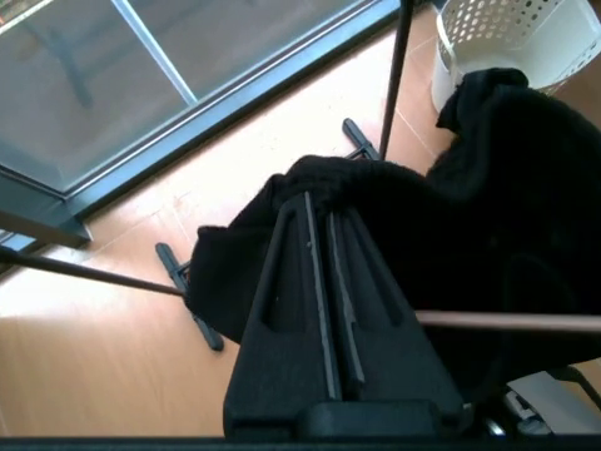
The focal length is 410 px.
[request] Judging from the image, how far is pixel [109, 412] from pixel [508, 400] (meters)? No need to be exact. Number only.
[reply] 1.1
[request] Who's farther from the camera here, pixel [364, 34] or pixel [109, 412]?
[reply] pixel [364, 34]
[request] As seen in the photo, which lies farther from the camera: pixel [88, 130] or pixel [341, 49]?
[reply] pixel [341, 49]
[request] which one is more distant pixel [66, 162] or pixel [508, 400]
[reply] pixel [66, 162]
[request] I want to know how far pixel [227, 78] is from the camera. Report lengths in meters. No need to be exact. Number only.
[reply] 1.3
